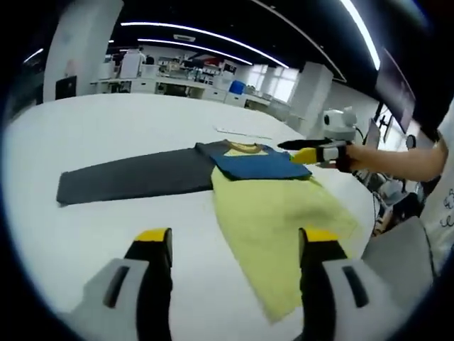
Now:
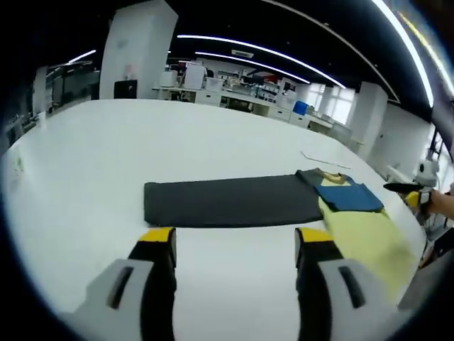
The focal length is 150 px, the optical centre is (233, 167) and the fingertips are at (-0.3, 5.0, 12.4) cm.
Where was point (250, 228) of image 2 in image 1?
[137, 199]
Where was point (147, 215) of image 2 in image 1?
[59, 197]
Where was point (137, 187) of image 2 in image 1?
[58, 177]
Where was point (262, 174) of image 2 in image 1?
[157, 150]
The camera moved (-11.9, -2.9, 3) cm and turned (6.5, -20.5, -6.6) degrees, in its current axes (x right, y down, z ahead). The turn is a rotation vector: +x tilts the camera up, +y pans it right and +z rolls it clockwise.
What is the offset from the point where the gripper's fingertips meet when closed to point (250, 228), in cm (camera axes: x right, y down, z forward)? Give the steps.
Same point in image 1: (137, 199)
Lens distortion: too large to triangulate
Depth by eye ≈ 20.4 cm
Right of the camera ≈ 2.4 cm
Down from the camera ≈ 8.9 cm
Offset = (right, down, depth) − fingertips = (2.4, 8.9, 20.4) − (-0.3, 5.0, 12.4) = (2.7, 3.9, 8.0) cm
Between the fingers? no
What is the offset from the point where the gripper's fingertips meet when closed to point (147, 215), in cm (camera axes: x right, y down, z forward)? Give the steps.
Same point in image 1: (59, 197)
Lens distortion: too large to triangulate
Depth by eye ≈ 17.5 cm
Right of the camera ≈ -12.0 cm
Down from the camera ≈ 6.7 cm
Offset = (right, down, depth) − fingertips = (-12.0, 6.7, 17.5) − (-0.3, 5.0, 12.4) = (-11.7, 1.7, 5.1) cm
Between the fingers? no
